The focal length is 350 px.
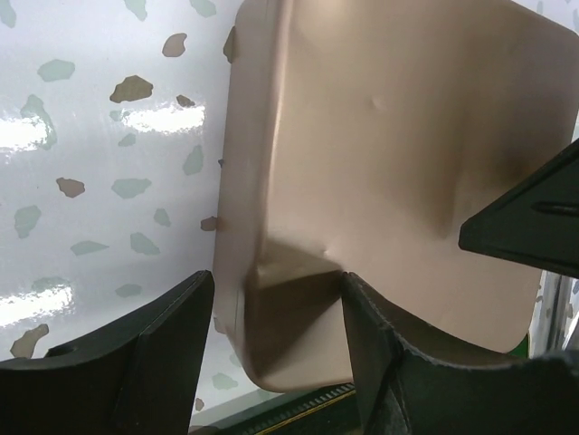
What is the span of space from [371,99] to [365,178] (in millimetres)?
31

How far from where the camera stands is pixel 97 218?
0.539ft

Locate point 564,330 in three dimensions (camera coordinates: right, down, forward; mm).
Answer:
(269, 110, 348)

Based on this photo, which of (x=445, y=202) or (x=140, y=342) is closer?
(x=140, y=342)

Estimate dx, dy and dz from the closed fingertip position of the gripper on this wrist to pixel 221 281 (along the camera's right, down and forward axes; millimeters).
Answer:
(-28, 5, 22)

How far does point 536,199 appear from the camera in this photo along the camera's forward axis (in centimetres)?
13.8

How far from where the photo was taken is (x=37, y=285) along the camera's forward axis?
0.16 metres

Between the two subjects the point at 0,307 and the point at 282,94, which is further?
the point at 0,307

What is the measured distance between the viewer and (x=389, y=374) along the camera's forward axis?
7.8 cm

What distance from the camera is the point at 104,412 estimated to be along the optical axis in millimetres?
62

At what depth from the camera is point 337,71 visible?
13.0 cm

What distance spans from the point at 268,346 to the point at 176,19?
6.00 inches

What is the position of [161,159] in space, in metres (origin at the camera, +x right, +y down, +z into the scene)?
(-0.065, -0.030, 0.172)

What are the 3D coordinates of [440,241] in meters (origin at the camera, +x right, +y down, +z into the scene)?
(0.068, 0.010, 0.166)

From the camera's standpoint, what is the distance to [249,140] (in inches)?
5.55

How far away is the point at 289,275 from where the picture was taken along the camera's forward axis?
136mm

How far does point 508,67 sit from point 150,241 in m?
0.19

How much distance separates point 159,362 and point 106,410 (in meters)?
0.03

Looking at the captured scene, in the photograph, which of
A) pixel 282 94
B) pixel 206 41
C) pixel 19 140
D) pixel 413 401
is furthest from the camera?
pixel 206 41

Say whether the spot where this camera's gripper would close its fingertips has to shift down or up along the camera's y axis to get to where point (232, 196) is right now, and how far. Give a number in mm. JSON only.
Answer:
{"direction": "up", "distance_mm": 35}

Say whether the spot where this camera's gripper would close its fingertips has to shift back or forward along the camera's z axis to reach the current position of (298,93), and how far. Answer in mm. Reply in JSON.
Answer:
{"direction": "back", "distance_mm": 23}

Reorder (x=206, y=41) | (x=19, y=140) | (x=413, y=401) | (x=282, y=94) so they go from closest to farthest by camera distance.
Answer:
(x=413, y=401) → (x=282, y=94) → (x=19, y=140) → (x=206, y=41)

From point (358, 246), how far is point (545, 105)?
0.13 m

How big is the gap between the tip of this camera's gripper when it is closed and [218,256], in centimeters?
4.5

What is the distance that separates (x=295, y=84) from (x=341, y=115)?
0.02m

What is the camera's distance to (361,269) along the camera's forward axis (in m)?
0.15

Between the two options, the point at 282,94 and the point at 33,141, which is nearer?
the point at 282,94
